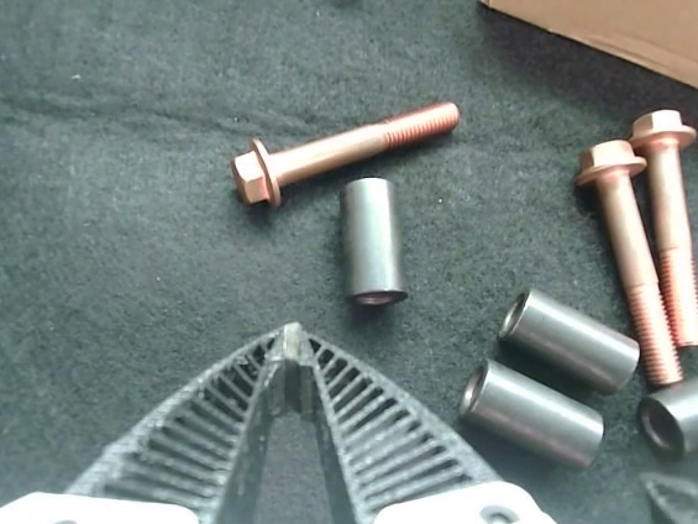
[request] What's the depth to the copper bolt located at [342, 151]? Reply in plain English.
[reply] 16.2 cm.
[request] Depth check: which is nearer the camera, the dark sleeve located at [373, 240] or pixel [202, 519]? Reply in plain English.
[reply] Should be pixel [202, 519].
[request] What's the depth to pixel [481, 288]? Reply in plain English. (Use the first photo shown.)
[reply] 16.6 cm or so.
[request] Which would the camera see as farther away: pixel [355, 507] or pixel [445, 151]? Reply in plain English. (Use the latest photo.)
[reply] Pixel [445, 151], I'd say.
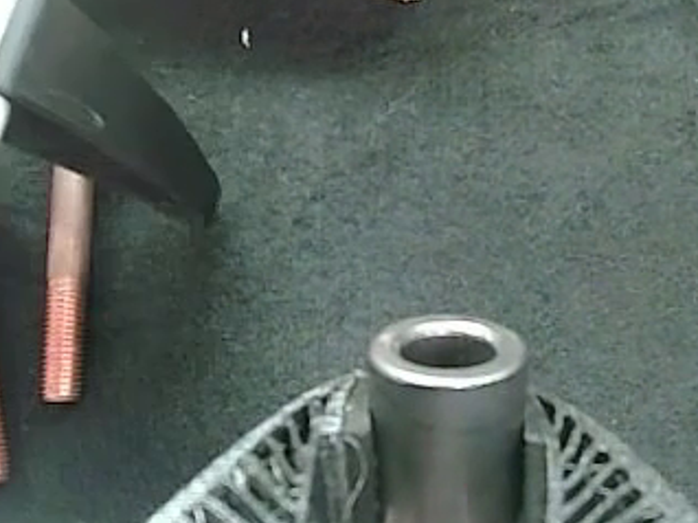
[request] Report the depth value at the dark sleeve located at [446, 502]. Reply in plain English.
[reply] 12.2 cm, roughly.
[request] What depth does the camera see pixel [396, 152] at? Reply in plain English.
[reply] Pixel [396, 152] sits about 25.2 cm away.
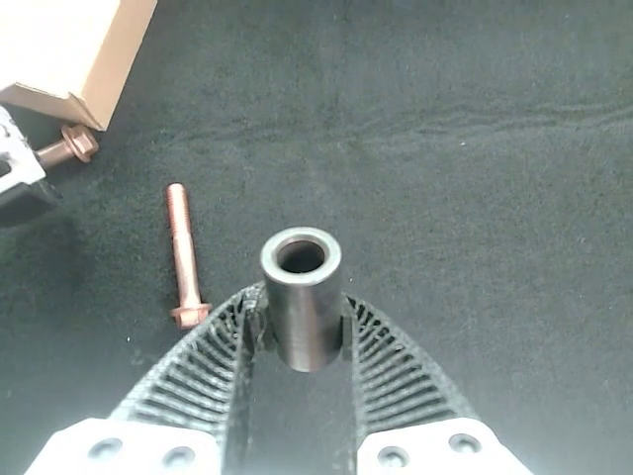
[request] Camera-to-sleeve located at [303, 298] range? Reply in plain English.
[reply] That's 10.5 cm.
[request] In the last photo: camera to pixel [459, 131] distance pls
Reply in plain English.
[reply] Roughly 27.8 cm.
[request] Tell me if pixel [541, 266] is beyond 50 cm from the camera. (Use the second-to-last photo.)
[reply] no
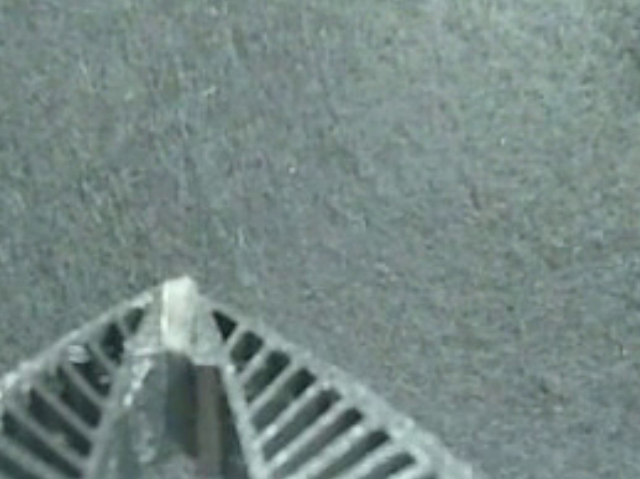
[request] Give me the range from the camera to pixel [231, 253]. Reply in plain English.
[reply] Pixel [231, 253] sits about 15.3 cm away.
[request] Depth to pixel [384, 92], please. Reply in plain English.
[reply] Pixel [384, 92] sits about 15.9 cm away.
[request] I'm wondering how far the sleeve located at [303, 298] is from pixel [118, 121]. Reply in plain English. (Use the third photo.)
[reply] About 19.6 cm apart.
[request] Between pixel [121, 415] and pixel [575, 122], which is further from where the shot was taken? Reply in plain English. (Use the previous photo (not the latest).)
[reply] The farther one is pixel [575, 122].
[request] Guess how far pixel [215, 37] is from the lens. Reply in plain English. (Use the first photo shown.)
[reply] Around 16.9 cm.
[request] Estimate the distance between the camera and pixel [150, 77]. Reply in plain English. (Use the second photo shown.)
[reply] Its depth is about 27.7 cm.
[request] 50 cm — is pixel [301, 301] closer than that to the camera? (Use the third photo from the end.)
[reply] yes
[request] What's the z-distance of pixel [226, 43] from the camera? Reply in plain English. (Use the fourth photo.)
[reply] 15.9 cm or so.
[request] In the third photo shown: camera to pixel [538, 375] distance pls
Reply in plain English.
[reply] Depth: 25.5 cm.
